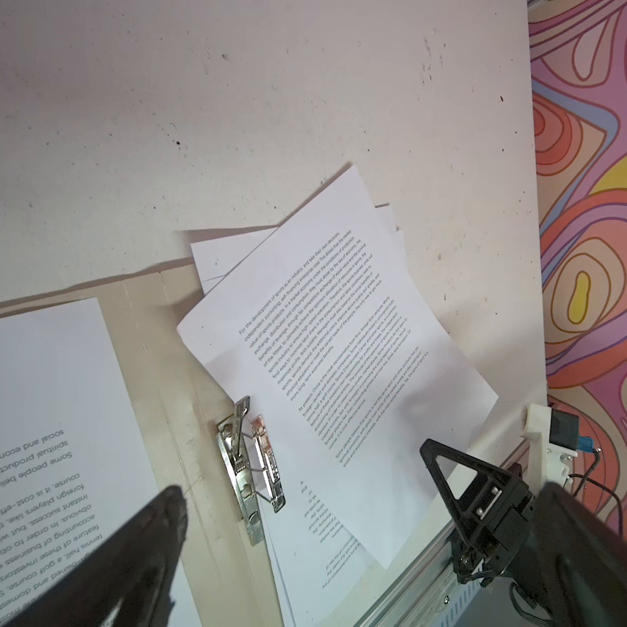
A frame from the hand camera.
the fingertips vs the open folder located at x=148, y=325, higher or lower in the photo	lower
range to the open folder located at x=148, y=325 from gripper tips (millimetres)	184
